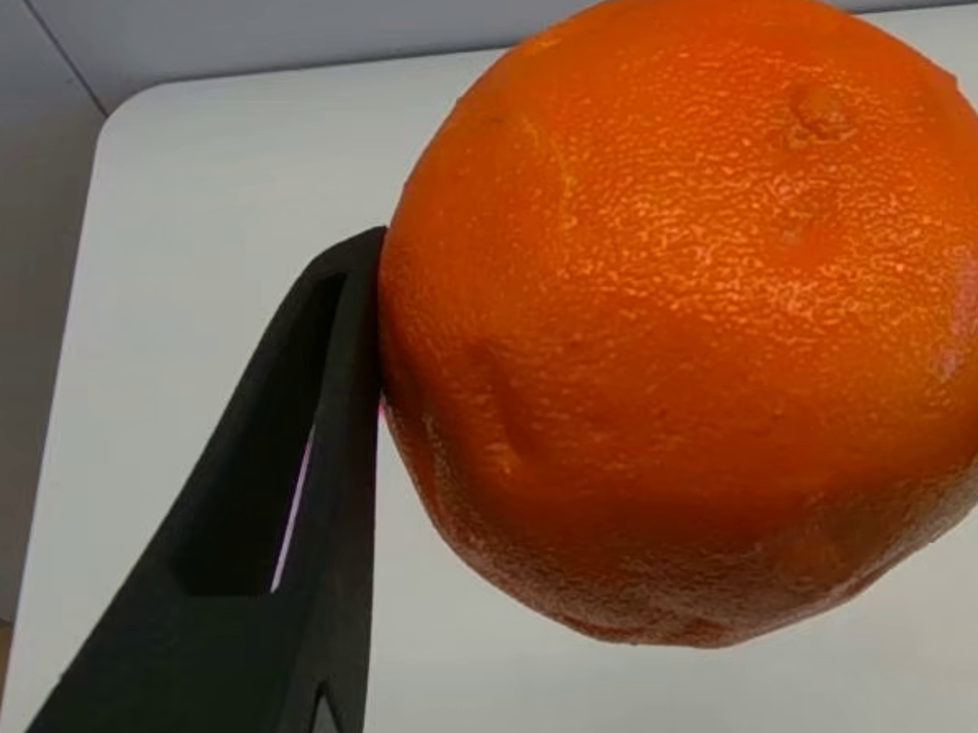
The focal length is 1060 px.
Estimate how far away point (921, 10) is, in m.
0.467
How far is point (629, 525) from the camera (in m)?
0.094
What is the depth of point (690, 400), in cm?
8.9
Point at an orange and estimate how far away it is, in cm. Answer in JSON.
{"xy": [712, 266], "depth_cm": 9.0}
